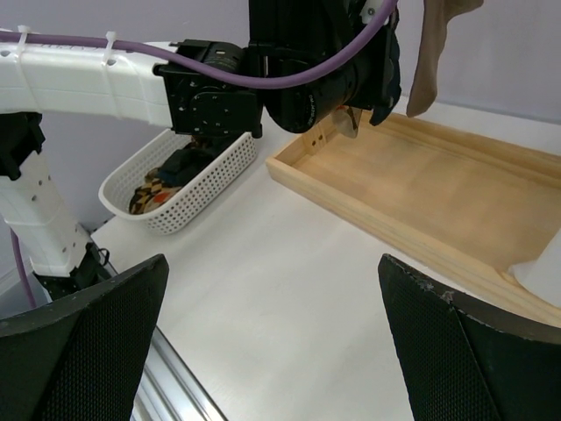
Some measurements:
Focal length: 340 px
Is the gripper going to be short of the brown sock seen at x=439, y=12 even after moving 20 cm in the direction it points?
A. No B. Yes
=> B. Yes
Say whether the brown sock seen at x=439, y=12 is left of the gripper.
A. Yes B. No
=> B. No
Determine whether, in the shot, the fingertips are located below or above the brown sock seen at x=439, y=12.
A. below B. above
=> A. below
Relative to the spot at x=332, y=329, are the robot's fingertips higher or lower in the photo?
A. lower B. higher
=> B. higher
